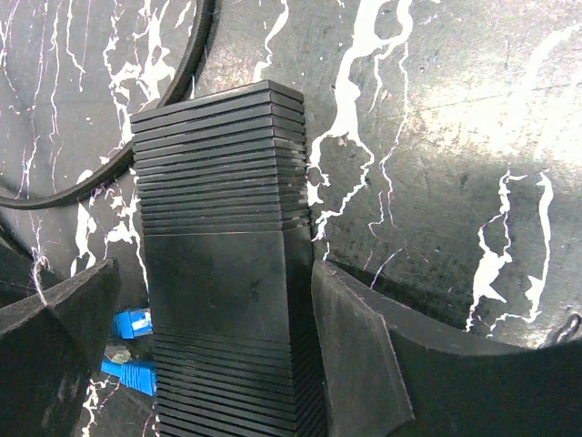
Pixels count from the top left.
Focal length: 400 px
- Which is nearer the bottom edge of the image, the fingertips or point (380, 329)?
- point (380, 329)
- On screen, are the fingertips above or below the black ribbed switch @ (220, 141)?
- below
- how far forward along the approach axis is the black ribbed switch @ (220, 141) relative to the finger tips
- 1.2 in
